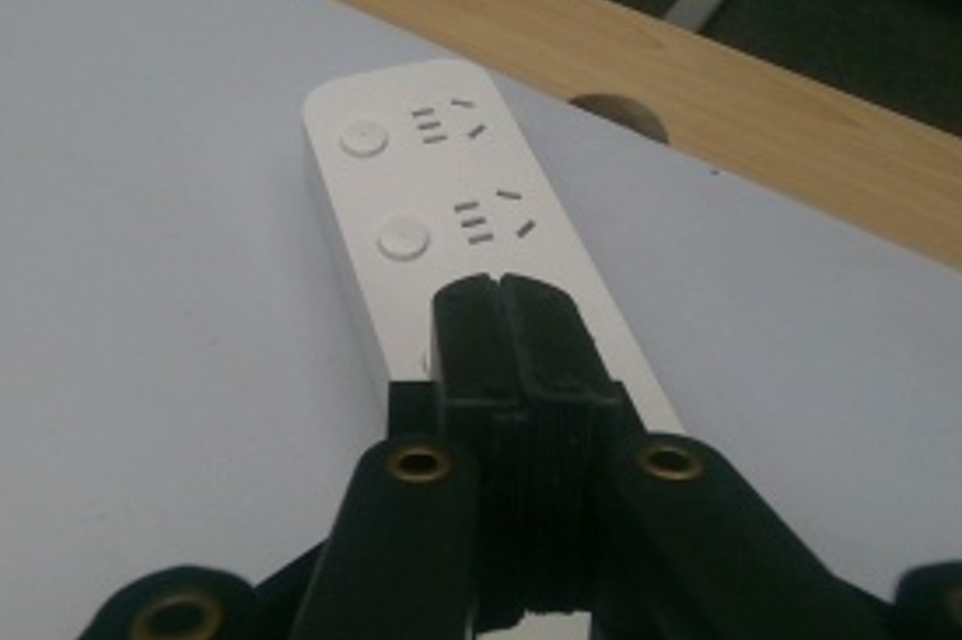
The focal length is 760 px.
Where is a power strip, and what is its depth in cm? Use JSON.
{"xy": [442, 208], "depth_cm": 23.0}
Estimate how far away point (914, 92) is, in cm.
140.3
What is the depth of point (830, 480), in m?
0.219
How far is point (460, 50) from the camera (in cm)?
34.3
